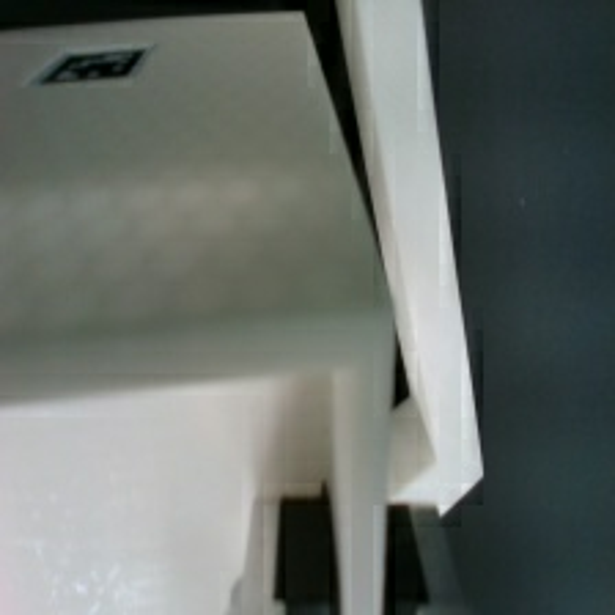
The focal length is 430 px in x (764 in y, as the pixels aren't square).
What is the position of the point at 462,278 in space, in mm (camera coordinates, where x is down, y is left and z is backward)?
(-6, -72, -208)

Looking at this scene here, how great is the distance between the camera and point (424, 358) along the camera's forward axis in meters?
0.176

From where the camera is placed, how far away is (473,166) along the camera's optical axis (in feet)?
0.638

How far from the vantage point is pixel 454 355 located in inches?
7.05

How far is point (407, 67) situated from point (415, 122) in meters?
0.011

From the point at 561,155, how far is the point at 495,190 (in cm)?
3.3

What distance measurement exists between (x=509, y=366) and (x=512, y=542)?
76mm

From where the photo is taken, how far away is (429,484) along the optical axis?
195mm

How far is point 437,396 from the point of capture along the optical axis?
0.601 ft

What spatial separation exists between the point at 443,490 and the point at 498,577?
10.4 centimetres

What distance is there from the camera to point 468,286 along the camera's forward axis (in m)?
0.211

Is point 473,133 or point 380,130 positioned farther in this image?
point 473,133

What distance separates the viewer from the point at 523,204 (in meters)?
0.206

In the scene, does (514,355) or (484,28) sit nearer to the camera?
(484,28)

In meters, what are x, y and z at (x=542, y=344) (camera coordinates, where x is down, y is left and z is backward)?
(0.012, -0.121, -0.230)

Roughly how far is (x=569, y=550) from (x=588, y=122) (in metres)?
0.162

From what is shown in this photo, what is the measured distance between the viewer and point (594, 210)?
0.215 meters

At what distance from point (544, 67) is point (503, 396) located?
0.317ft

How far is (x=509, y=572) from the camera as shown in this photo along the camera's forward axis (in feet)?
0.895

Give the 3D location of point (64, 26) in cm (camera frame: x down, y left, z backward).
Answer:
(-5.2, 8.3, -14.6)

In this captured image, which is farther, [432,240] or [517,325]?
[517,325]
